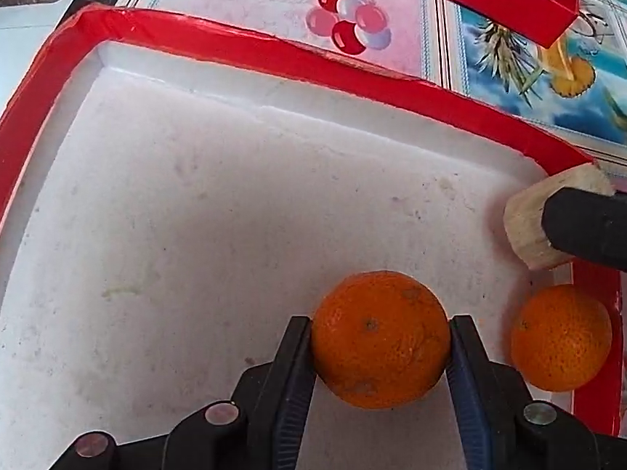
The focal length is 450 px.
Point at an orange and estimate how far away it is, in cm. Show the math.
Position in the image: (379, 327)
Edges: (312, 348), (449, 330)
Apparent span = √((449 − 312)² + (348 − 330)²) = 138 px
Real span ≈ 3.4 cm
Distance from the camera = focal length × real span / apparent span = 450 × 3.4 / 138 = 11.1 cm
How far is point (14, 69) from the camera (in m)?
0.879
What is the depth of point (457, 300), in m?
0.150
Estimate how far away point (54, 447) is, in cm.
9.1
